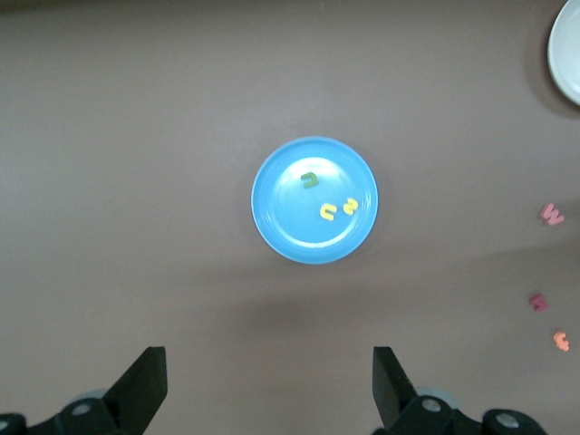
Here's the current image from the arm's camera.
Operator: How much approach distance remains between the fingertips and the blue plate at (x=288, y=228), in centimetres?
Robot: 40.6
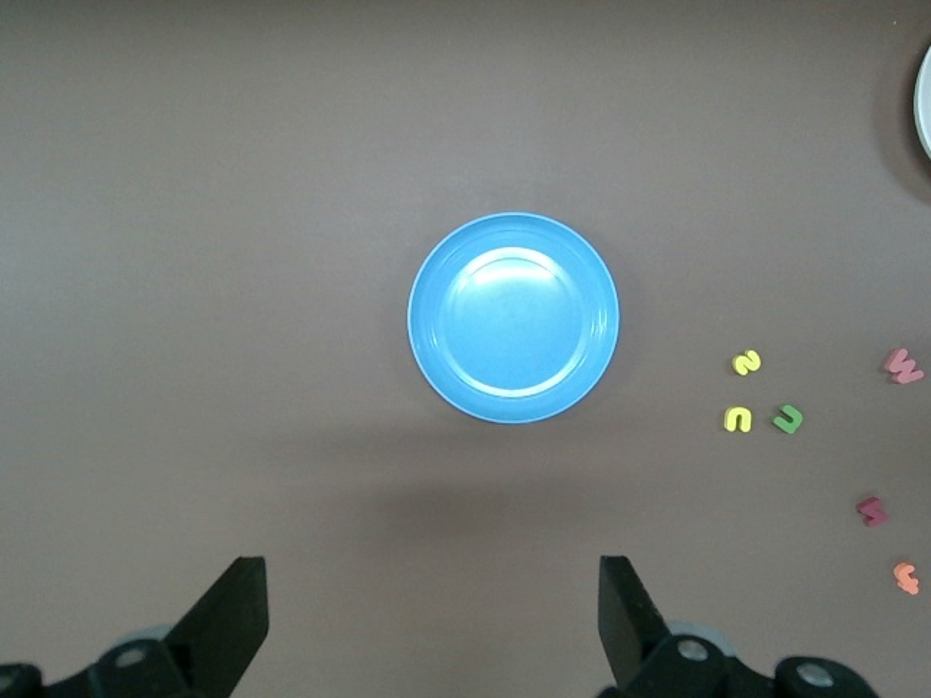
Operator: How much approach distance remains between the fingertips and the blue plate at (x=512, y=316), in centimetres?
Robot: 38.6
